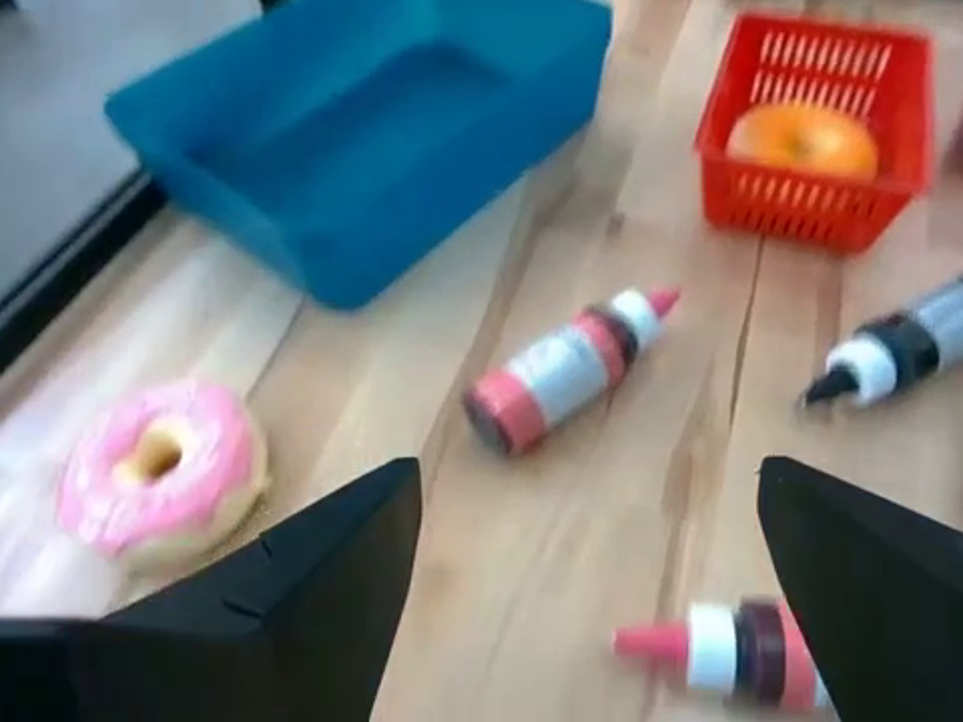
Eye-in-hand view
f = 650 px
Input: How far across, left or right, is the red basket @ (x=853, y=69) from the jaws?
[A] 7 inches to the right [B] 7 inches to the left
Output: [A] 7 inches to the right
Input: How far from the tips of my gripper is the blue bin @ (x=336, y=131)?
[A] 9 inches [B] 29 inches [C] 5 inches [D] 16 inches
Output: [D] 16 inches
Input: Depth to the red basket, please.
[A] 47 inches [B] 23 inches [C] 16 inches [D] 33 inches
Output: [C] 16 inches
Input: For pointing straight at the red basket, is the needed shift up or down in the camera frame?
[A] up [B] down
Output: [A] up
